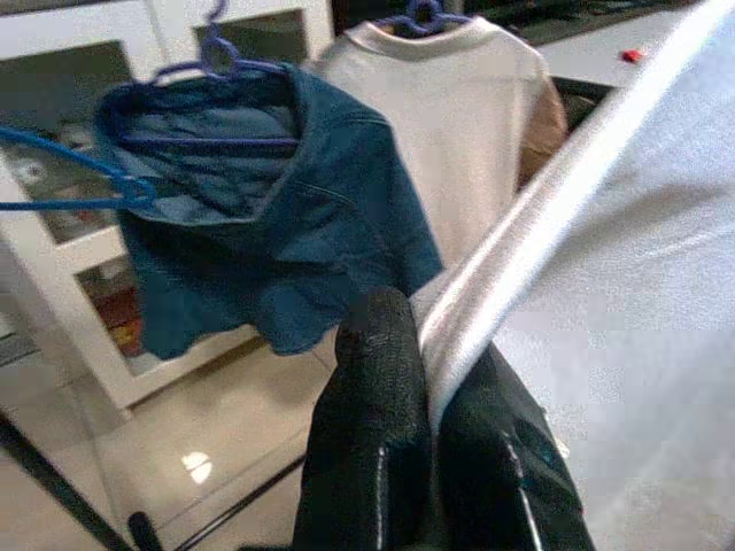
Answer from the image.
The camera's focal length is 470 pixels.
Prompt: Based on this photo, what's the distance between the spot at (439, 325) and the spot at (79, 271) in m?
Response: 1.018 metres

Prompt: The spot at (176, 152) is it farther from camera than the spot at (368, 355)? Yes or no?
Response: Yes

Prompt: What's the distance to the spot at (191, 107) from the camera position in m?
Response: 0.500 metres

